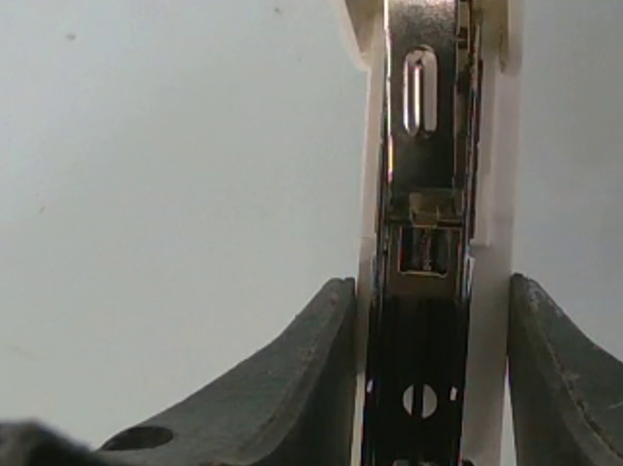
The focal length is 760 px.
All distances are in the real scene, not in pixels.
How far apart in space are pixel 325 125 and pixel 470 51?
4.38 inches

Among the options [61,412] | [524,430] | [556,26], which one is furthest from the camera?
[61,412]

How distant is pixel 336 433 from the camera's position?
11.3 centimetres

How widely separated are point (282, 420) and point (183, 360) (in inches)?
6.32

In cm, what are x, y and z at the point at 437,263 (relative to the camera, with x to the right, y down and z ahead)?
(2.1, 0.5, 12.3)

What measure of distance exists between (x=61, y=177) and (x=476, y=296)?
0.171m

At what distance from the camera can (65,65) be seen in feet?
0.848

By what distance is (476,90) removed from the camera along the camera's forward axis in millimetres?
120

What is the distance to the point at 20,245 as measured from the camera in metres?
0.262

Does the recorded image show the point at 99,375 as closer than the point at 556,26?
No

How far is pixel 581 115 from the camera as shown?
19.8 cm

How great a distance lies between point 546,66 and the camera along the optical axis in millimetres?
202

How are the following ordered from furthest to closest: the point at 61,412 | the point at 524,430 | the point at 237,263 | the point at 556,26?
the point at 61,412 → the point at 237,263 → the point at 556,26 → the point at 524,430

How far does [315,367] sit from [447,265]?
1.33 inches

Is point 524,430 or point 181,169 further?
point 181,169

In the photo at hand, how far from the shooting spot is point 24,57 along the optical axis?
0.265 m

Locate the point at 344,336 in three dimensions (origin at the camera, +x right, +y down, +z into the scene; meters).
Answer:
(0.005, 0.016, 0.122)

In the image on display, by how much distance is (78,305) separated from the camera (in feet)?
0.830

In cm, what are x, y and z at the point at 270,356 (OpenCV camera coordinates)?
(-0.5, 1.7, 10.5)

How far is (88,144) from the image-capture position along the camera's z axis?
0.254 meters

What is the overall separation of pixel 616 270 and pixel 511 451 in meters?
0.056

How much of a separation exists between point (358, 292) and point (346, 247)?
91 mm

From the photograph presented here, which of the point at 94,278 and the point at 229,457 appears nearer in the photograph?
the point at 229,457
